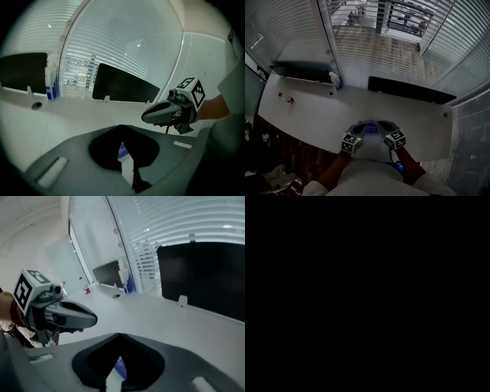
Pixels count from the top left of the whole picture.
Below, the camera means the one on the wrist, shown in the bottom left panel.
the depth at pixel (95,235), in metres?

Looking through the camera, pixel (95,235) is about 0.603 metres away.

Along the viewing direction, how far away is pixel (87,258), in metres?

The camera is separated from pixel (87,258) by 1.130 metres.

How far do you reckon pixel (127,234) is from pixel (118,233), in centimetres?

A straight line from pixel (127,234) to pixel (118,233) would be 6.9 centimetres long.

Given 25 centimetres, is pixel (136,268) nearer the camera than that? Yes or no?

No

